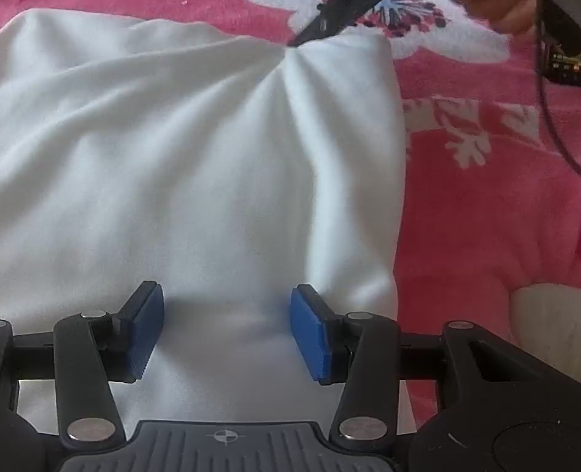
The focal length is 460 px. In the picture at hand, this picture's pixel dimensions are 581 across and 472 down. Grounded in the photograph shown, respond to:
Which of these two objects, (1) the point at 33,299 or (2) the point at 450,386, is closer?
(2) the point at 450,386

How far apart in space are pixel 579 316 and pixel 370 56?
0.645 feet

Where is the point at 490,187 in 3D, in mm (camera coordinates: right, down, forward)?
(123, -27, 267)

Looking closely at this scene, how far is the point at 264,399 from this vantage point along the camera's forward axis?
13.6 cm

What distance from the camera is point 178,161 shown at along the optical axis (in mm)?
180

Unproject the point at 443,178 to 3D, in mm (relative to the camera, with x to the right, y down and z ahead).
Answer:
(91, -32, 264)

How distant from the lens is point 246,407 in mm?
134

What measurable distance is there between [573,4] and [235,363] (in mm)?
278

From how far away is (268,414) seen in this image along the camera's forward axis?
0.134 m

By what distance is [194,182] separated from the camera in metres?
0.175

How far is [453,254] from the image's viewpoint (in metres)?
0.233

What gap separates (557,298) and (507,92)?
0.168m

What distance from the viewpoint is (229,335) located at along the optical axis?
0.145 meters

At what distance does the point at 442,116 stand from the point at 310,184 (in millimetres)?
156

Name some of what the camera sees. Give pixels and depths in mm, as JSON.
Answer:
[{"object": "white folded garment", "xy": [116, 166], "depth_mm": 177}, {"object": "pink floral bed", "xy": [502, 227], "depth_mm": 253}]

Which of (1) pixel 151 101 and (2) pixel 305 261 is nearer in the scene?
(2) pixel 305 261

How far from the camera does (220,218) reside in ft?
0.549

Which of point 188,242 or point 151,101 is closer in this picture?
point 188,242
